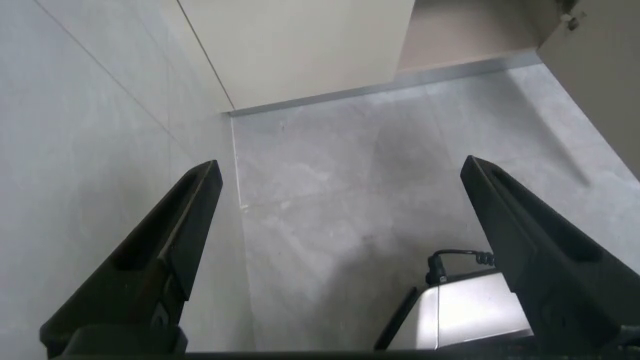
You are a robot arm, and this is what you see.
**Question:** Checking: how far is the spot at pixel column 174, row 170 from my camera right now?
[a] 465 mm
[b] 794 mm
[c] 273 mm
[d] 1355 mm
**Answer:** [a] 465 mm

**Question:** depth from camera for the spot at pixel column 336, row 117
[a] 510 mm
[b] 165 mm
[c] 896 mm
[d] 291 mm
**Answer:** [c] 896 mm

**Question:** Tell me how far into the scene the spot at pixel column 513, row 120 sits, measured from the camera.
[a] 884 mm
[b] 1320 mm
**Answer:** [a] 884 mm

